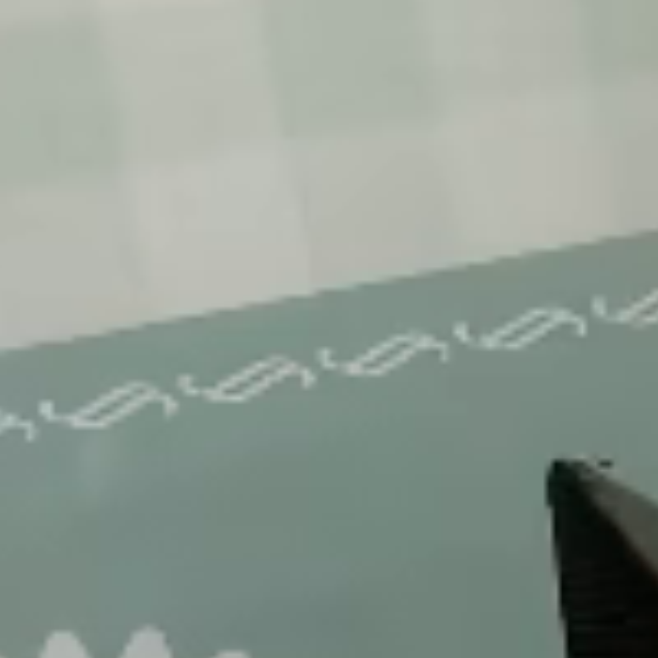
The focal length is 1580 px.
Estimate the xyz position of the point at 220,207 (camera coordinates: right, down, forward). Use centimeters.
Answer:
(-2.7, -3.0, 38.7)

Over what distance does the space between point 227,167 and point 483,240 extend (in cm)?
6.6

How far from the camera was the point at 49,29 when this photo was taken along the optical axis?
379 millimetres

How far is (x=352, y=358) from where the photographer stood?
39.4cm

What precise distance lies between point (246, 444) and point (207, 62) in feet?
0.311

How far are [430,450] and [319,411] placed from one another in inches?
1.18

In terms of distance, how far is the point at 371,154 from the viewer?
15.35 inches

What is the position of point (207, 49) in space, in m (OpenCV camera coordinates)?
(-0.030, -0.068, 0.383)

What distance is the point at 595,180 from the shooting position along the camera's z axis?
39.7cm

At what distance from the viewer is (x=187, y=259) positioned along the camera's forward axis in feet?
1.272

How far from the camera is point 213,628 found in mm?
398

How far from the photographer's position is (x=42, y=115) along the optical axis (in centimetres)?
38.0

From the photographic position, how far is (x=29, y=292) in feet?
1.261

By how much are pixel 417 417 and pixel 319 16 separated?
0.102m

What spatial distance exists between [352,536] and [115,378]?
0.071 meters

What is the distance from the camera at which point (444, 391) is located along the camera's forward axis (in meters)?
0.397

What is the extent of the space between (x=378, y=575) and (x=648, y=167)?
12.2 centimetres

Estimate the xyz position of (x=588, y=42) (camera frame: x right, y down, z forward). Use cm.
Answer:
(6.4, -7.1, 39.3)
